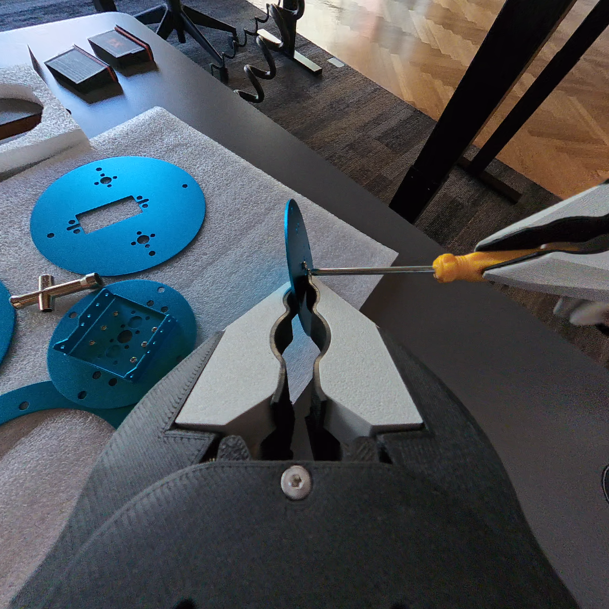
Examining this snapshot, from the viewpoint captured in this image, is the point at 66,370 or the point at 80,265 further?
the point at 80,265

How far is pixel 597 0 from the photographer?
8.723 feet

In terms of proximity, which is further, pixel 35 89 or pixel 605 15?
pixel 605 15

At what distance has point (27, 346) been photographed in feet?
0.493

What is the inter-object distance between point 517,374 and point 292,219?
19.3 cm

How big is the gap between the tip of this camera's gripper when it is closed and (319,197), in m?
0.118

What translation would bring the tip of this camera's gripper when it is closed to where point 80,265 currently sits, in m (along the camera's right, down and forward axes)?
(-0.152, -0.013, 0.021)

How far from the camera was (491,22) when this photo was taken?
2.470 metres

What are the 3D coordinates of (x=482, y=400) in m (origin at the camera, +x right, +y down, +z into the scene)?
(0.121, 0.065, 0.173)

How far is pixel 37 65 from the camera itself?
10.43 inches

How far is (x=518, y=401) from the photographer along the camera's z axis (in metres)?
0.176

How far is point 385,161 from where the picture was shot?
4.548 feet

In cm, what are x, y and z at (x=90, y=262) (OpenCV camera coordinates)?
(-14.7, -2.9, 17.6)

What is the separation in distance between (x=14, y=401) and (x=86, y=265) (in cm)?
8.7

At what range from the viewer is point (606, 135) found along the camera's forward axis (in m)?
1.821

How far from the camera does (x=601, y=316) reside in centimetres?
13.9

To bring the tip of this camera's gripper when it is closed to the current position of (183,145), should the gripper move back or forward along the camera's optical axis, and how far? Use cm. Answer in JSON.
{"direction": "forward", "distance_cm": 8.5}

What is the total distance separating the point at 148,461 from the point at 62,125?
0.296 meters

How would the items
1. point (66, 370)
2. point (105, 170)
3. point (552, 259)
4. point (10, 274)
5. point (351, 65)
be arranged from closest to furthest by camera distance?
1. point (552, 259)
2. point (66, 370)
3. point (10, 274)
4. point (105, 170)
5. point (351, 65)

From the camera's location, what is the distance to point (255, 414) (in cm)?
6.8

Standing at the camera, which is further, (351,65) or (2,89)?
(351,65)

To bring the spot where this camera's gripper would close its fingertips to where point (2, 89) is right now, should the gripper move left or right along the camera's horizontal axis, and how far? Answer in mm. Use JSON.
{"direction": "left", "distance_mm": 272}

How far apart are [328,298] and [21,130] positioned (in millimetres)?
326

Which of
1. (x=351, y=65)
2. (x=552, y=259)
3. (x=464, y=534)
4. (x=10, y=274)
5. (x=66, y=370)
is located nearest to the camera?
(x=464, y=534)

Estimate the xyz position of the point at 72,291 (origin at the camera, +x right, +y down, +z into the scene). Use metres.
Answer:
(-0.147, -0.008, 0.162)

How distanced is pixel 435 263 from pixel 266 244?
12.2 cm

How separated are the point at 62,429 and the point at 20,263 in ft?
0.385
